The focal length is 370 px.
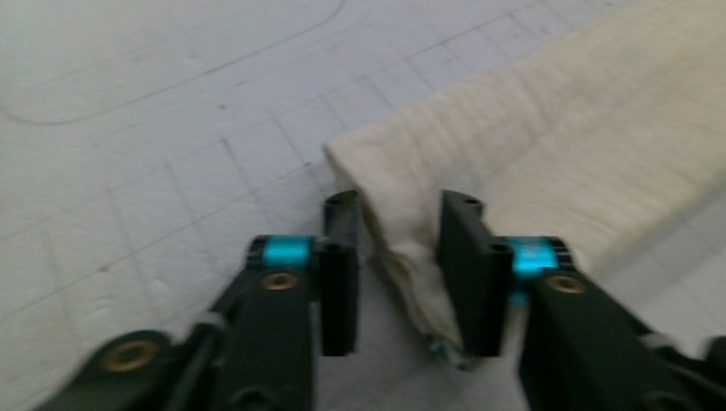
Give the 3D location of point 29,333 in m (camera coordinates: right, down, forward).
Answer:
(-0.089, 0.034, 0.099)

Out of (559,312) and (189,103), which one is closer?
(559,312)

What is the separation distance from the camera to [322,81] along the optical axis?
0.472 feet

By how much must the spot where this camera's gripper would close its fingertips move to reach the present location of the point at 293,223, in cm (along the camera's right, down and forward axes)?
(-3.1, -0.2, 0.4)

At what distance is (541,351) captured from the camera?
6.3cm

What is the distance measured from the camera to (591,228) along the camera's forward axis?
102 mm

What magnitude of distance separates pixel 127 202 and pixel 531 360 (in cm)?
12.0

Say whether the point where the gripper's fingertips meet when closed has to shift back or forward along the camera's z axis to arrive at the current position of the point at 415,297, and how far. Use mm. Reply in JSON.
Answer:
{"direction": "back", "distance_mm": 21}

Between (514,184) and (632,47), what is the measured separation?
0.102 m

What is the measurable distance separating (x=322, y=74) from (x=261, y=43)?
30mm

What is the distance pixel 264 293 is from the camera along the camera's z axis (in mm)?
65

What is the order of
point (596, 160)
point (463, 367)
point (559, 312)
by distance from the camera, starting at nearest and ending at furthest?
point (559, 312), point (463, 367), point (596, 160)

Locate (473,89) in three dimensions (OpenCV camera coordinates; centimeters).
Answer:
(3.9, -4.1, 13.3)

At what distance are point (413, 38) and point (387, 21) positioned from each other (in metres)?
0.014

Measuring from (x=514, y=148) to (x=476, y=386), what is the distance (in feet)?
0.235

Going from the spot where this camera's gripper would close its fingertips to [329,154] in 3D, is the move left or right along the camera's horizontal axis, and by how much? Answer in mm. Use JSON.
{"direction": "left", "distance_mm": 20}

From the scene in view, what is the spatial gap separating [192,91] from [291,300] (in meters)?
0.107

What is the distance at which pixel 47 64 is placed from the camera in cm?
13.9

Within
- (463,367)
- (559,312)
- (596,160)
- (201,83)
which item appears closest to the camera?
(559,312)

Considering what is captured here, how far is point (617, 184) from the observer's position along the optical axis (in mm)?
112

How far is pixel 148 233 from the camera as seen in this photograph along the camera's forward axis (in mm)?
113

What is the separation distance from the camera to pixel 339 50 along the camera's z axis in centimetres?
15.2

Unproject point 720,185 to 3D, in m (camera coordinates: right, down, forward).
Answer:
(0.129, -0.007, 0.133)

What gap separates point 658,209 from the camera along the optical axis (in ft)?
0.407

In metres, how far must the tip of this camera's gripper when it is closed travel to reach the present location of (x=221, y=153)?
0.065

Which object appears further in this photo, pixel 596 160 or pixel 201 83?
pixel 201 83
